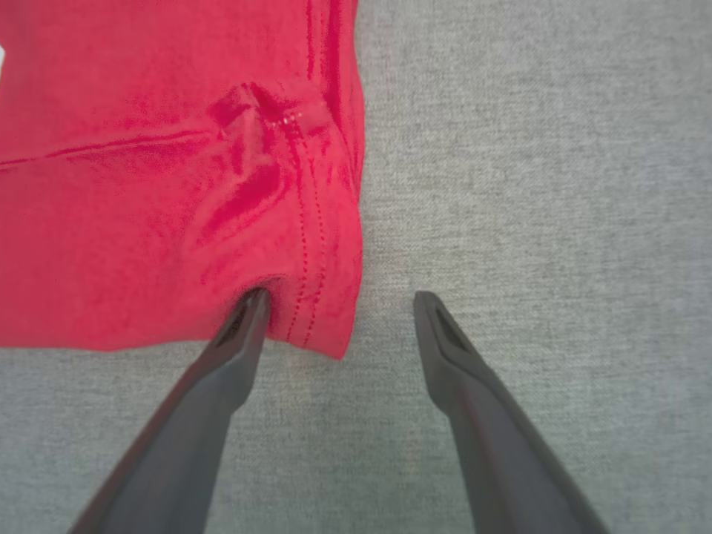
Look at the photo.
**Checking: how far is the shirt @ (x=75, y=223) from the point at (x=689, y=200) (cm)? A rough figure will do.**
20 cm.

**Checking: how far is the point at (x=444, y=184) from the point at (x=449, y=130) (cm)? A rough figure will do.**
2 cm.

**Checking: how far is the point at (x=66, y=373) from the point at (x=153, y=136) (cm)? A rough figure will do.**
9 cm.

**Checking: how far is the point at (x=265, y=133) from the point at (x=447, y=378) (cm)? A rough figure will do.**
8 cm.

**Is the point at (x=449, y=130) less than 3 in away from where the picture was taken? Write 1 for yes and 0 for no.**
0

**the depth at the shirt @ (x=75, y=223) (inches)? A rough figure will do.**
4 in.

